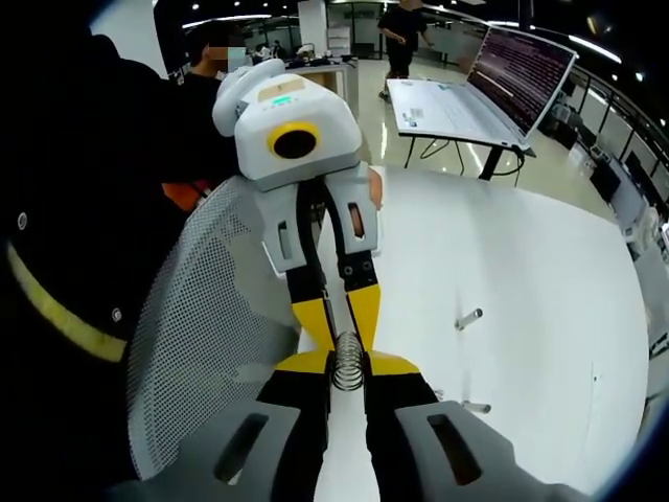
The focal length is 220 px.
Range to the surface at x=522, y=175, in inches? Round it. ~65 inches
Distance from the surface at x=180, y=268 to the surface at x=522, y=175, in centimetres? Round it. ~266 centimetres
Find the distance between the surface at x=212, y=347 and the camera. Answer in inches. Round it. ~8 inches
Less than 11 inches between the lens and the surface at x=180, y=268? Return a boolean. True
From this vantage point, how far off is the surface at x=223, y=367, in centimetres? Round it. ~20 centimetres
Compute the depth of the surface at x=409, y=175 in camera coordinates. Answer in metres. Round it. ~0.44 metres
